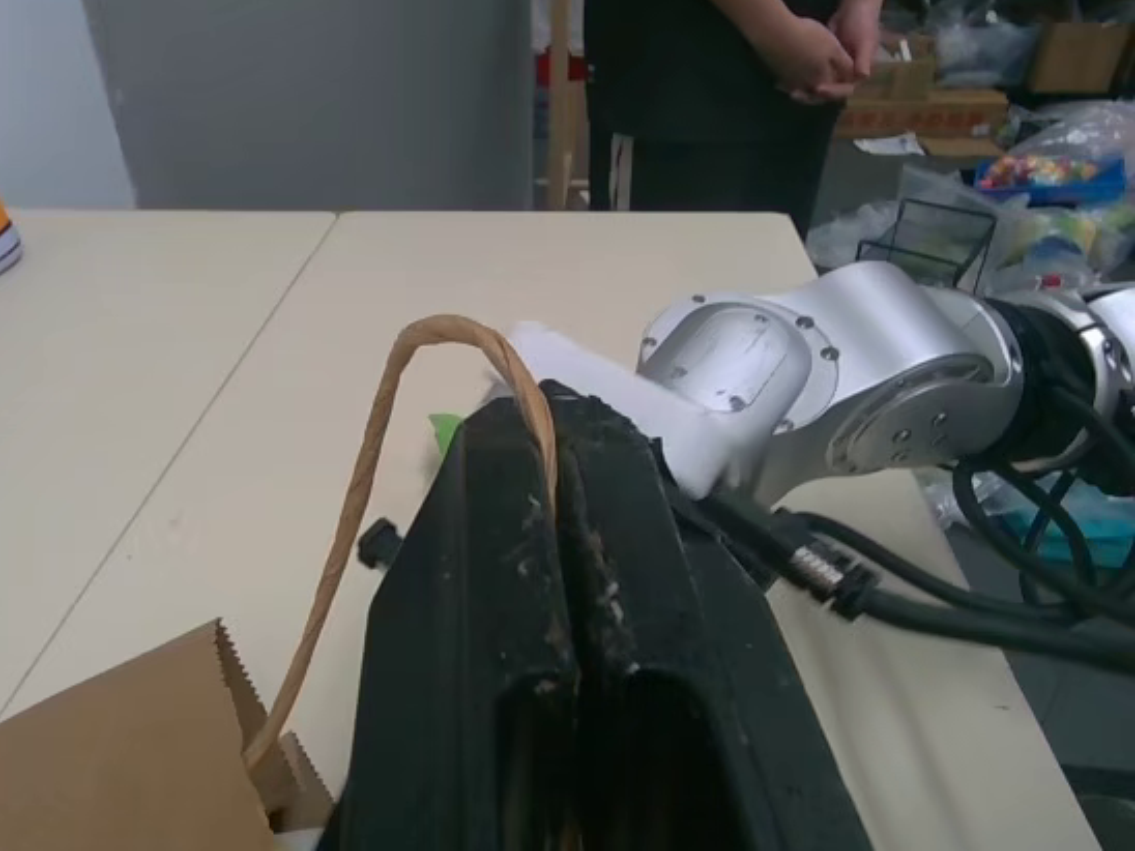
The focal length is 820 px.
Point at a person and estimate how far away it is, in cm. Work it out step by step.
Position in the image: (721, 25)
Endpoints: (586, 38), (878, 46)
Size in the image = sqrt((878 - 586)^2 + (46 - 38)^2) = 292 px
Real size ≈ 32.4 cm
Distance from the camera = focal length * real size / size in the image = 820 * 32.4 / 292 = 91.0 cm
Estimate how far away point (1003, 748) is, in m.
0.28
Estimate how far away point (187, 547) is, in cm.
38.3
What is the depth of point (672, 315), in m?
0.25
